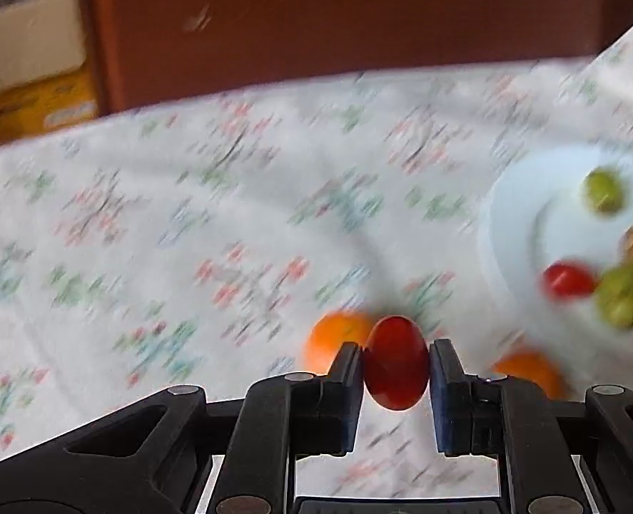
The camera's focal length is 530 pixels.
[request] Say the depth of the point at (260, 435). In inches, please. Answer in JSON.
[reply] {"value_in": 3.3}
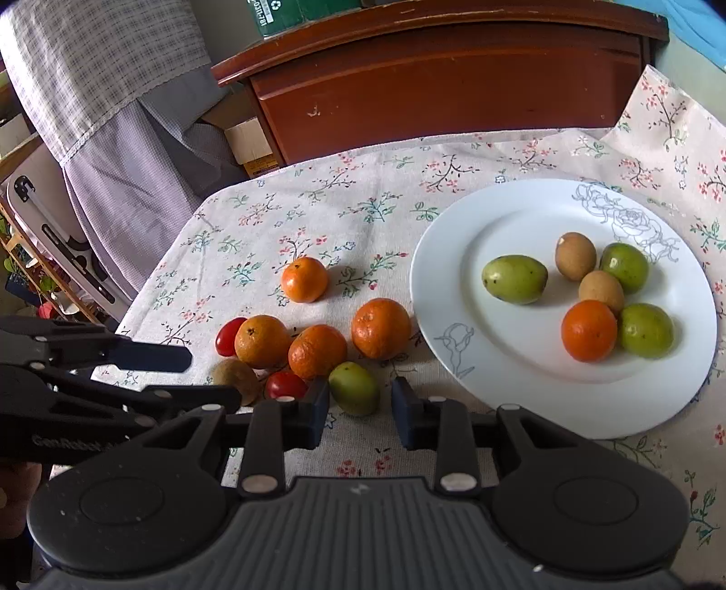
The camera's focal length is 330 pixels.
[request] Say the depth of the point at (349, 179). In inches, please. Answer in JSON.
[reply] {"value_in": 13.2}
